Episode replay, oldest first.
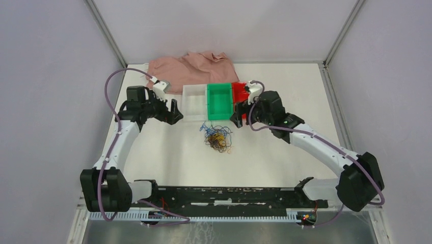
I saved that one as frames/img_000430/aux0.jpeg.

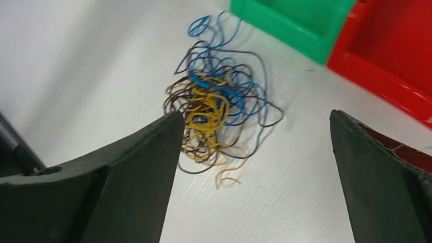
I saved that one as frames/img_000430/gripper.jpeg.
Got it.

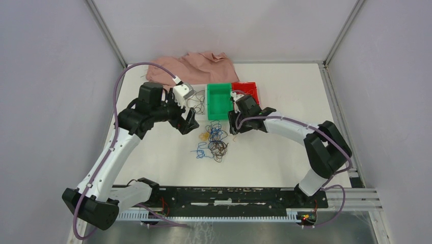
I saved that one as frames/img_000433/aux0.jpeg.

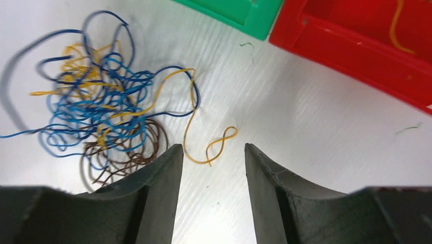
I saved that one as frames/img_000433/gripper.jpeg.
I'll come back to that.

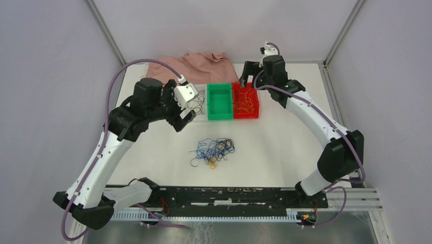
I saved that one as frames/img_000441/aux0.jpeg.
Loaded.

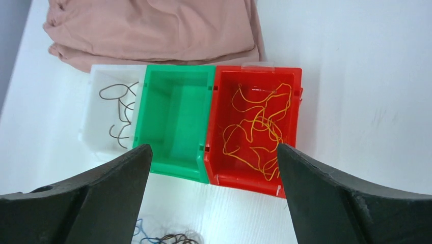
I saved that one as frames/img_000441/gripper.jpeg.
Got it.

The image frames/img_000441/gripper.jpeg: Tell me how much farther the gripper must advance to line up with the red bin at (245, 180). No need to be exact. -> 6 centimeters
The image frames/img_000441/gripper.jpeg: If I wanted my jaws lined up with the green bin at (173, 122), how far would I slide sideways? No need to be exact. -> left 8 centimeters
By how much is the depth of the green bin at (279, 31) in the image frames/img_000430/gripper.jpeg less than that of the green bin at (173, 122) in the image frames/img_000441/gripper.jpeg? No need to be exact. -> 12 centimeters
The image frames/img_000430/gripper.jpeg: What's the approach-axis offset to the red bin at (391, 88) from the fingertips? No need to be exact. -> 8 centimeters
